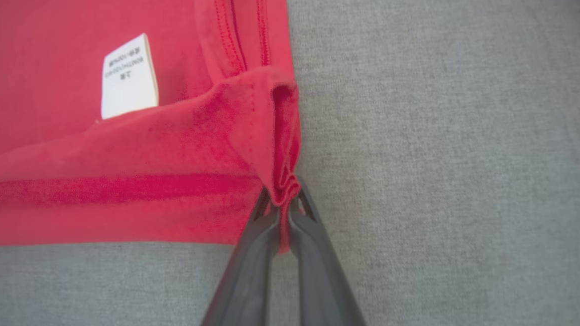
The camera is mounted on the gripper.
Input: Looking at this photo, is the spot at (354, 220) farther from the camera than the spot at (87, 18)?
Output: No
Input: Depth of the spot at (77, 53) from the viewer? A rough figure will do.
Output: 0.16 m or so.
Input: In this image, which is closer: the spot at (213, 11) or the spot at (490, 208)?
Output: The spot at (490, 208), by the look of it.
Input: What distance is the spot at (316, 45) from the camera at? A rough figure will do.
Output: The depth is 0.14 m.
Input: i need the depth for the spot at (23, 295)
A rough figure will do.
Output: The depth is 0.13 m.
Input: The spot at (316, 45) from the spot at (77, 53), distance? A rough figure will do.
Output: 0.15 m
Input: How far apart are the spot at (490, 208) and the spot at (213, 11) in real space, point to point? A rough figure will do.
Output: Approximately 0.18 m.
